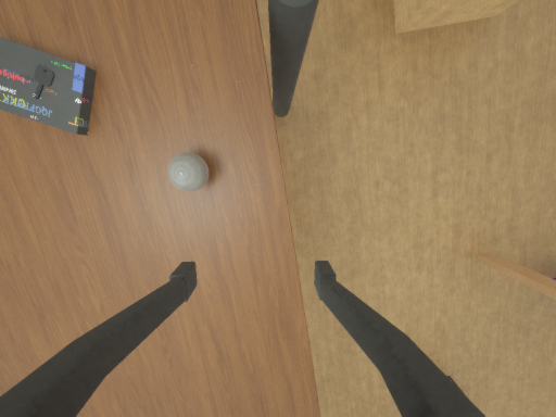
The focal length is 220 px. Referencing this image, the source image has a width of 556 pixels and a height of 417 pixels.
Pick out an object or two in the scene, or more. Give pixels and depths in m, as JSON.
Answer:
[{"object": "key", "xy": [42, 78], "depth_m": 0.360}, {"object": "ball", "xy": [188, 172], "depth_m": 0.356}, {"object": "box", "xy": [54, 99], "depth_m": 0.369}]

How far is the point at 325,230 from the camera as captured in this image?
1402mm

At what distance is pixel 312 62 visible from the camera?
1200 millimetres

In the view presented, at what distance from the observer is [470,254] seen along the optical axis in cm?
144.6

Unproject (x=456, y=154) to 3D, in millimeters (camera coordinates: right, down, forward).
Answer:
(1048, -315, 1310)

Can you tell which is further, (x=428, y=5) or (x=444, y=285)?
(x=444, y=285)

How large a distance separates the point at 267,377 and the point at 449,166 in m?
1.462

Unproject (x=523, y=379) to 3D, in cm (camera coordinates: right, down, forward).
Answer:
(183.3, 127.4, 166.3)

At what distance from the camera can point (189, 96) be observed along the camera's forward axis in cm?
39.1

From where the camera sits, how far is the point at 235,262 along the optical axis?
0.459 m

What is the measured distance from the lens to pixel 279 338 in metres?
0.499

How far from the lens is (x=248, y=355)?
20.00 inches

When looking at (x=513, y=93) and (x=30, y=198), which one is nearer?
(x=30, y=198)

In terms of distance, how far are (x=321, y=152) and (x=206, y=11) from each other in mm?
1007

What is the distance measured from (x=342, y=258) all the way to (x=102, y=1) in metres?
1.450

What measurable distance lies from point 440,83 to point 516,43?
0.424 meters

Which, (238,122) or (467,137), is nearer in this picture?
(238,122)

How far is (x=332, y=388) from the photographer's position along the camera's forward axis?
166.4cm
